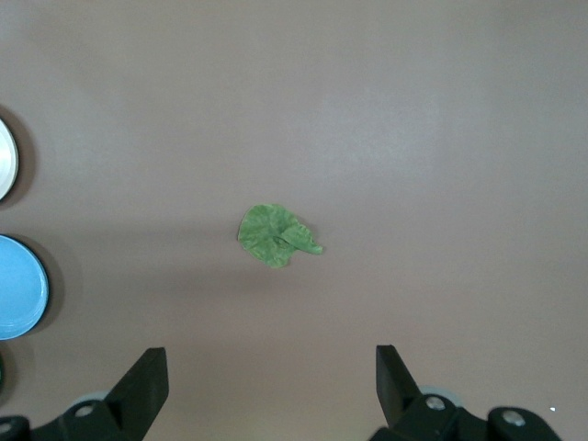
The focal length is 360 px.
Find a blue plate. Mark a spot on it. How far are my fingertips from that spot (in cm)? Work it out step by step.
Where the fingertips would meet: at (272, 351), depth ≈ 16.4 cm
Blue plate: at (23, 277), depth ≈ 65.1 cm
Forward = object depth - fingertip depth = 65.1 - 16.4 = 48.7 cm
Right of the fingertips ≈ -49.3 cm
Down from the fingertips ≈ 4.4 cm
Total distance = √(forward² + right² + down²) = √(48.7² + (-49.3)² + 4.4²) = 69.4 cm
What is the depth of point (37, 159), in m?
0.633
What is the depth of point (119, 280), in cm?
65.7
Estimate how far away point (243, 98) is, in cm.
60.2
